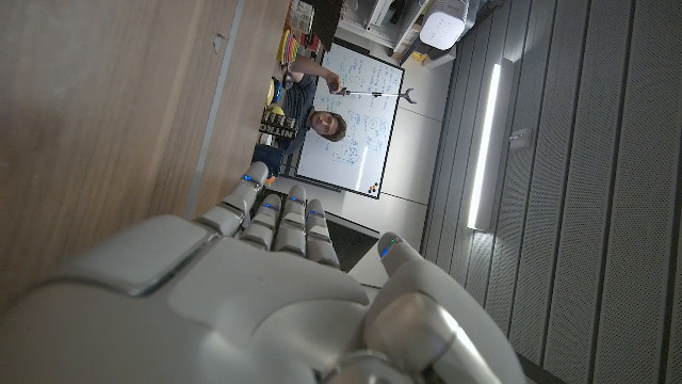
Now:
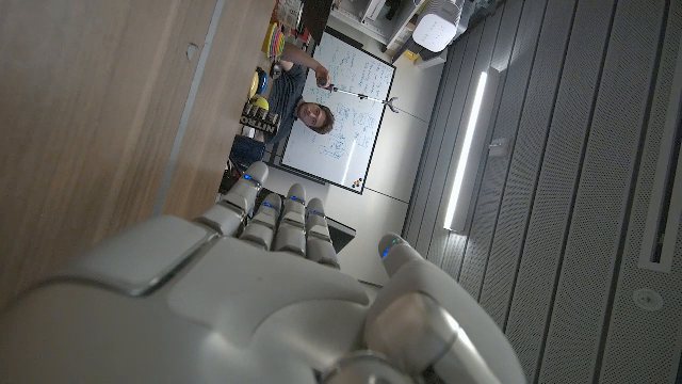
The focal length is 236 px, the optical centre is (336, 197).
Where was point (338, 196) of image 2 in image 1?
[354, 202]
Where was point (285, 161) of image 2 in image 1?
[299, 171]
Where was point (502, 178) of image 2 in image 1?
[527, 171]
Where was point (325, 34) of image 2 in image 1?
[333, 44]
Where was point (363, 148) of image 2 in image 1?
[377, 153]
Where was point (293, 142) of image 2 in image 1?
[307, 152]
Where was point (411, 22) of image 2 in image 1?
[417, 24]
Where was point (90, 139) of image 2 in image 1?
[125, 122]
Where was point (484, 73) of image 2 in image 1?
[497, 65]
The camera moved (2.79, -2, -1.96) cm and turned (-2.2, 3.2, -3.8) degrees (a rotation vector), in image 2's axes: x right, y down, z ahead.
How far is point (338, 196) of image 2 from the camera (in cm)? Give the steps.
Same point in image 1: (354, 202)
Lens distortion: small
Without the rotation = (354, 202) rotated by (2.2, -3.2, 3.8) degrees = (341, 194)
Shift in x = 341 - 338 = 3 px, too small to triangulate
Depth ≈ 236.7 cm
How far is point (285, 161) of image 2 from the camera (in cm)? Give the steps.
Same point in image 1: (299, 171)
Lens distortion: small
Without the rotation = (299, 171) rotated by (2.2, -3.2, 3.8) degrees = (287, 159)
Shift in x = 287 - 285 = 2 px, too small to triangulate
Depth ≈ 200.0 cm
